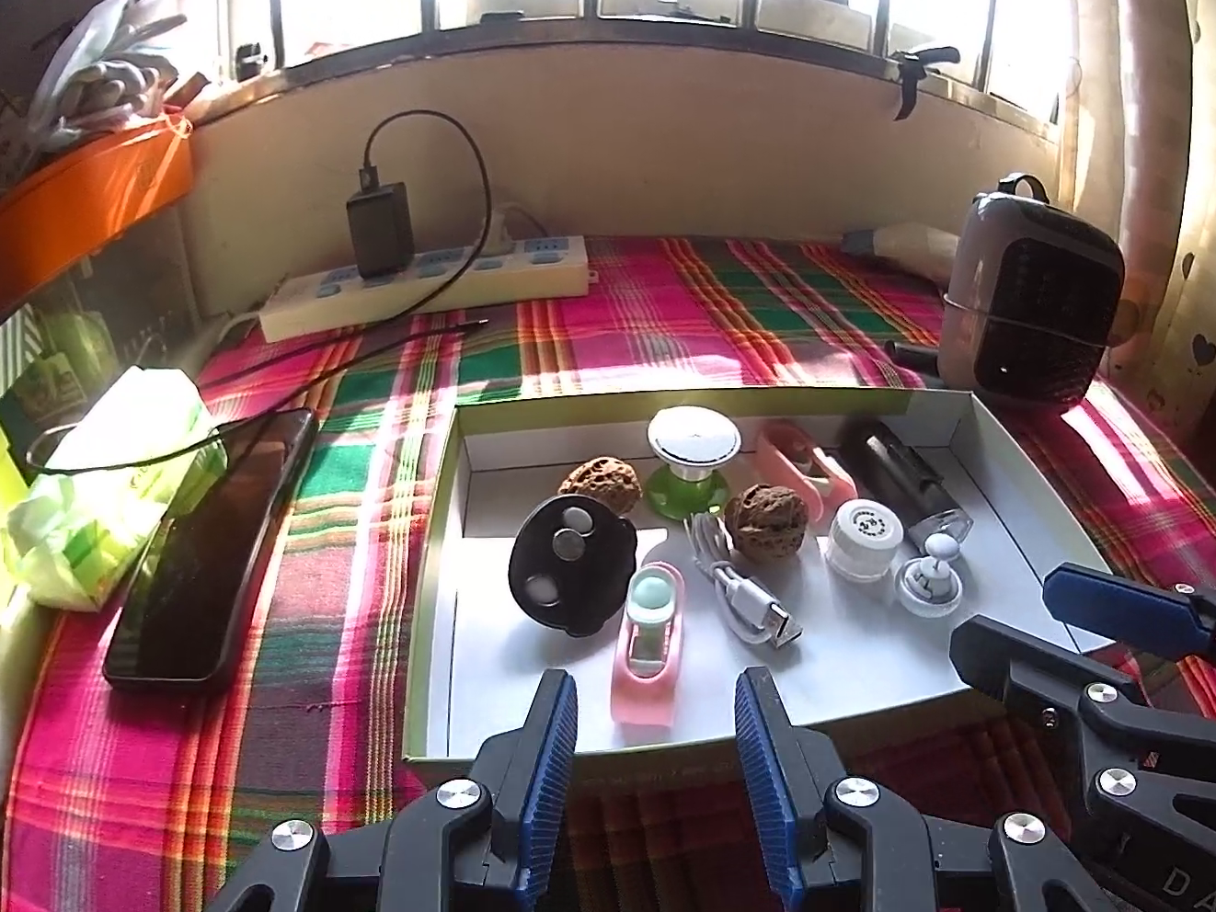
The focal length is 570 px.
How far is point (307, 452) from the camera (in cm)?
24.1
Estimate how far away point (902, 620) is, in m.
0.19
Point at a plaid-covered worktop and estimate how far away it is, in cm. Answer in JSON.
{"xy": [288, 744], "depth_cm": 14.8}
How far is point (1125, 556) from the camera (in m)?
0.22
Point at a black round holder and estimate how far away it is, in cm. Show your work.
Pixel: (570, 564)
Edge pixels: (551, 628), (593, 494)
Span in the image = √((593 − 551)² + (628 − 494)²) = 140 px
True span ≈ 4.6 cm
Distance from the camera = focal length × true span / span in the image = 570 × 4.6 / 140 = 18.7 cm
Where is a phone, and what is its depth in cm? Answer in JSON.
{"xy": [205, 551], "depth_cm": 19.2}
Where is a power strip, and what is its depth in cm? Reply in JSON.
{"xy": [433, 275], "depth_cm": 34.7}
